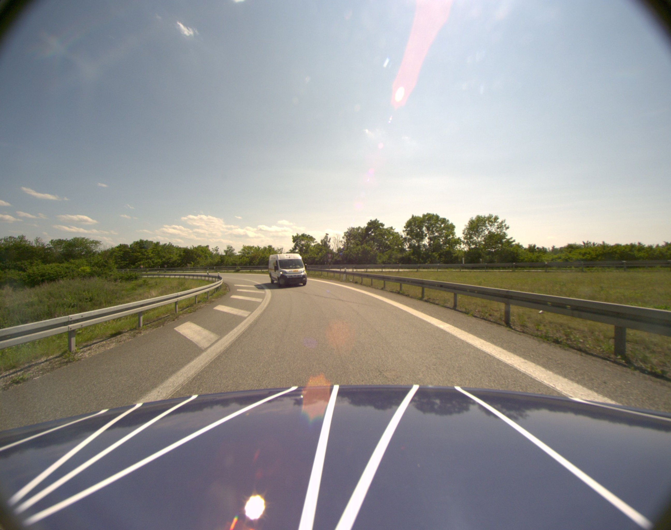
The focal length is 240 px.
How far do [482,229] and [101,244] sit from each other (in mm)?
108836

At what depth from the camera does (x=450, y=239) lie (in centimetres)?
3619

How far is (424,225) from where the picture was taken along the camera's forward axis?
38.8 m

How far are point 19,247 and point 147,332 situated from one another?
362 feet

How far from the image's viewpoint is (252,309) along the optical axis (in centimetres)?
957

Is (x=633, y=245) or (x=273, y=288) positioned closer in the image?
(x=273, y=288)

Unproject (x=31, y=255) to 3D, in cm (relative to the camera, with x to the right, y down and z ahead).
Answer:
(-9120, -373, 7040)

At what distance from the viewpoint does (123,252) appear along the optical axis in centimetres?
7416

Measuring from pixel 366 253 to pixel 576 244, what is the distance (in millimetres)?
35079

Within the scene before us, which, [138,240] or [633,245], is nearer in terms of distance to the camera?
[633,245]

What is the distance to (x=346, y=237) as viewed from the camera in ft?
181

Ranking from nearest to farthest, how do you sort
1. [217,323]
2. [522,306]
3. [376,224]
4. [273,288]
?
[522,306]
[217,323]
[273,288]
[376,224]

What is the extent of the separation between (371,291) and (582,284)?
9.95 metres

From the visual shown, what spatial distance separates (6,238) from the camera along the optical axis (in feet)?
236

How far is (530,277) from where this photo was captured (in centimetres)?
1595

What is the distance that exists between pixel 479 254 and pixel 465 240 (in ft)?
13.7

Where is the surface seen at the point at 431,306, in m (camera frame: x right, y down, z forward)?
(3.09, 1.28, 7.69)

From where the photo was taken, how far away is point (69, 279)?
32387 millimetres

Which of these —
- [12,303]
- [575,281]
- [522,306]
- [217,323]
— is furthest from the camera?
[12,303]

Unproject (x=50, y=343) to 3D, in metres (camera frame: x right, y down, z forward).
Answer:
(-5.26, 1.39, 4.33)

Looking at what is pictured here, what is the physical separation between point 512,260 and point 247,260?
6008cm

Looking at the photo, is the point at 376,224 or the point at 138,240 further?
the point at 138,240

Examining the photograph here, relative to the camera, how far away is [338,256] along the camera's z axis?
1882 inches
